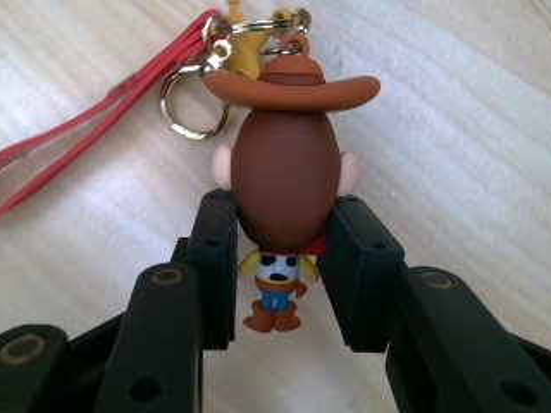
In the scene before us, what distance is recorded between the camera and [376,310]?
0.080 m

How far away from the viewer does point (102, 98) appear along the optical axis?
0.121 m

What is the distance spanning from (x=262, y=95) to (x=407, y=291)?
0.048 m

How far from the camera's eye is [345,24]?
0.123 meters

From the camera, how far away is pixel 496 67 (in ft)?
0.419

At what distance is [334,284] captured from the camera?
0.091 meters

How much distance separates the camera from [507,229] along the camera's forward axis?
0.134 metres

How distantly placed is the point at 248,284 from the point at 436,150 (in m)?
0.077

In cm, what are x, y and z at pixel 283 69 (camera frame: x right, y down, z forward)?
(0.2, -3.0, 8.3)

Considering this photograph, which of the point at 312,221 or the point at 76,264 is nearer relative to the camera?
the point at 312,221

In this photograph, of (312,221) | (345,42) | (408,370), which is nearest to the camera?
(408,370)

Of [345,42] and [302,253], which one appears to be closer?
[302,253]

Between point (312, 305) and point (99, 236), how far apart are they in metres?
0.078

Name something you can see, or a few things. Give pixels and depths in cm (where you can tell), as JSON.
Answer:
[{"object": "gold ring", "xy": [188, 104]}, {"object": "cowboy figure keychain", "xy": [284, 184], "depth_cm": 8.9}, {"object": "red strap", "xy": [57, 136], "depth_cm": 12.2}]

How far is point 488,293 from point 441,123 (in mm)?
62

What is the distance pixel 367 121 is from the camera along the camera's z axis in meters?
0.127

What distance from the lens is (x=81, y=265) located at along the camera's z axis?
12.7 centimetres

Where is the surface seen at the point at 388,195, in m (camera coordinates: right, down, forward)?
(0.038, -0.004, 0.130)
